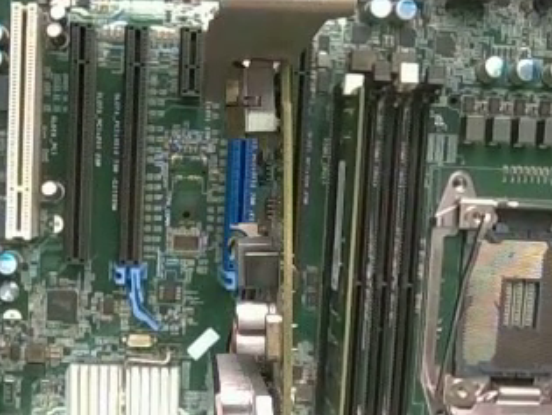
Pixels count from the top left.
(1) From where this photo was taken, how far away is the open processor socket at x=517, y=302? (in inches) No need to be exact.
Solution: About 11 in
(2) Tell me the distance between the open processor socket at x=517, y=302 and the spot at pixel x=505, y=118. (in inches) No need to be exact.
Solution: About 3 in
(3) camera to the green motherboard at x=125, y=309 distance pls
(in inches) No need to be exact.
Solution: About 10 in
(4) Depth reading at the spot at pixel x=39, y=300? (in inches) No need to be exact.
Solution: About 10 in
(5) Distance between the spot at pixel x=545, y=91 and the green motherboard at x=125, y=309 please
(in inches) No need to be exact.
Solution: About 7 in
